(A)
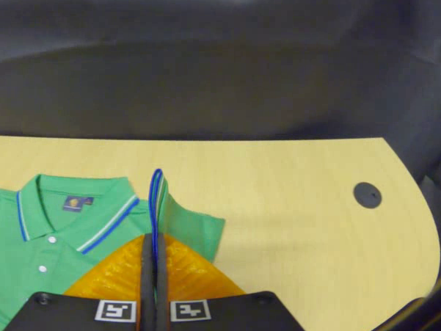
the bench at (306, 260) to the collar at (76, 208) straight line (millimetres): 289
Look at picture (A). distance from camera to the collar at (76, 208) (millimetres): 253
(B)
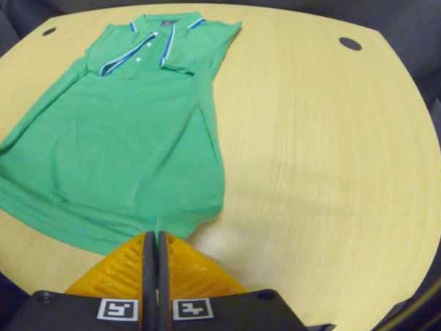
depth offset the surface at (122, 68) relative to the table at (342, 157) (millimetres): 77
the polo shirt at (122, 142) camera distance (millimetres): 274
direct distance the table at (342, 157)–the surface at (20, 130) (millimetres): 474
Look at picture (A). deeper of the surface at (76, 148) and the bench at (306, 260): surface at (76, 148)
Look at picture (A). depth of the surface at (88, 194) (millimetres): 271
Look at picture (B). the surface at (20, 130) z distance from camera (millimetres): 272
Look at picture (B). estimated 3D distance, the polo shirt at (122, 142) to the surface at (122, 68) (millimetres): 180
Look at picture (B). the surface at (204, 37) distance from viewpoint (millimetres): 394
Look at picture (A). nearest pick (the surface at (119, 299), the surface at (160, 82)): surface at (119, 299)
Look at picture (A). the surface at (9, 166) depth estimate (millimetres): 280
